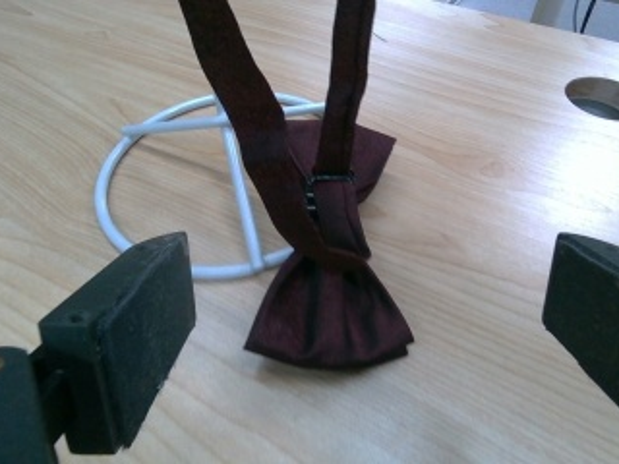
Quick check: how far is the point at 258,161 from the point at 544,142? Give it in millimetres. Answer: It's about 188 millimetres.
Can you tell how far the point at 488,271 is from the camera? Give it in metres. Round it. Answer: Around 0.18 metres.
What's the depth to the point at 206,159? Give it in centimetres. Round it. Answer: 22 centimetres, roughly.
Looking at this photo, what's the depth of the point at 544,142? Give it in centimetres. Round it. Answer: About 23 centimetres.
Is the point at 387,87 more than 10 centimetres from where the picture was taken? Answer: Yes
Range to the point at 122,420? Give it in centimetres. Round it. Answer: 7 centimetres, roughly.
